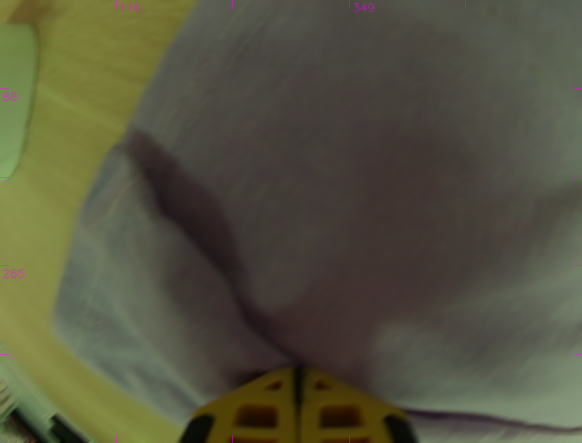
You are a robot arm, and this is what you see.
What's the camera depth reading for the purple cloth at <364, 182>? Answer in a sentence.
In this image, the depth of the purple cloth at <364, 182> is roughly 72 mm.
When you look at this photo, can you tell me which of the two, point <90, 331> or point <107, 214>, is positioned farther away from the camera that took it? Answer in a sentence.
Depth comparison of point <90, 331> and point <107, 214>: the farther is point <90, 331>.
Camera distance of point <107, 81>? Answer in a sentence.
The depth of point <107, 81> is 75 mm.
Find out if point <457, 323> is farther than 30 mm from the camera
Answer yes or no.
Yes
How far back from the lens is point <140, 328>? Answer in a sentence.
Along the camera's viewing axis, point <140, 328> is 87 mm out.
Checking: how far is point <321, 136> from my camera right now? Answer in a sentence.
From the look of it, point <321, 136> is 70 mm from the camera.
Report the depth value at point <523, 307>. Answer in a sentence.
In camera coordinates, point <523, 307> has a depth of 73 mm.
